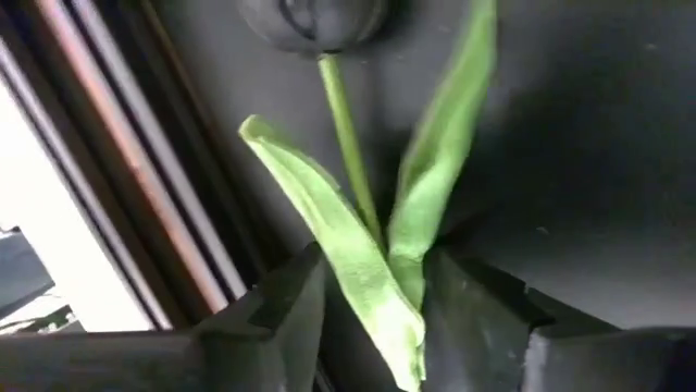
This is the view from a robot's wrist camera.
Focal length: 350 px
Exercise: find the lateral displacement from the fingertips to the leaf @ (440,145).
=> 1.0 centimetres to the right
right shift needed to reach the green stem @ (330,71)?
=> no
